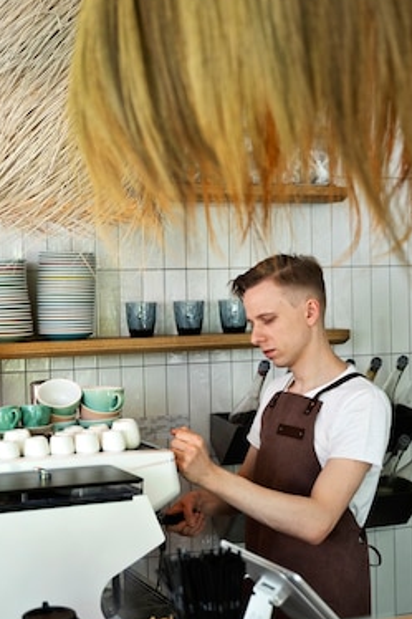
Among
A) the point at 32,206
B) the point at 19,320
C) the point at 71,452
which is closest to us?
the point at 32,206

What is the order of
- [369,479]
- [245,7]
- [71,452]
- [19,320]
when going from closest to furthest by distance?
[245,7]
[71,452]
[369,479]
[19,320]

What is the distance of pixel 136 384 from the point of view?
364 cm

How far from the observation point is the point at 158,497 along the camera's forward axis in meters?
2.17

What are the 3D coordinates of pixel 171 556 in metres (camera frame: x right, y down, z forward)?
(-0.05, 0.36, 1.56)

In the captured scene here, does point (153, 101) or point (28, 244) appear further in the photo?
point (28, 244)

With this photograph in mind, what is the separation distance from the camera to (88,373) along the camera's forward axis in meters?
3.59

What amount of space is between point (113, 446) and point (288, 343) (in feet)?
2.45

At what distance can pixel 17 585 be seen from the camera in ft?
6.08

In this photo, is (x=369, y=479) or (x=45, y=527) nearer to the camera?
(x=45, y=527)

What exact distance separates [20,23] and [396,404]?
92.2 inches

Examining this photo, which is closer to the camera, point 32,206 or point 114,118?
point 114,118

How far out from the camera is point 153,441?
3.61 meters

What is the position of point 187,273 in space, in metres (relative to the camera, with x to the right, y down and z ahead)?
(-0.06, -0.12, 3.70)

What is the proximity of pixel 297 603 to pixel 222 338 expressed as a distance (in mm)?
2105

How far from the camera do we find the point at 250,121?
779 millimetres

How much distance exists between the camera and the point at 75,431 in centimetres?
227

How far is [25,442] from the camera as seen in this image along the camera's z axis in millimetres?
2186

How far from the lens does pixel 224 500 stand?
2824 millimetres

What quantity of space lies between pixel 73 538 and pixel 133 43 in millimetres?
1275

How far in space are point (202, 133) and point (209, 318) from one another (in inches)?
116

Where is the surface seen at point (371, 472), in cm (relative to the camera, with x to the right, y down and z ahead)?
(41, 41, 274)

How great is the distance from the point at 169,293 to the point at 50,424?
3.92 feet
